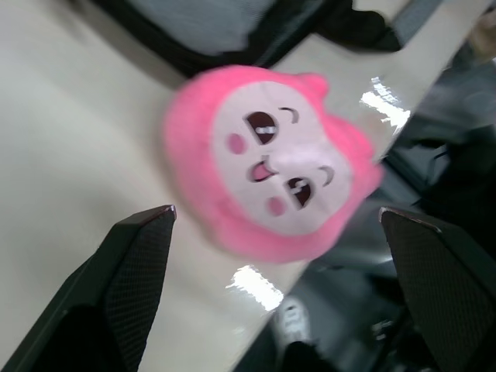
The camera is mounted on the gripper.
How wide is the pink plush toy @ (274, 170), for grasping purposes? about 3.6 in
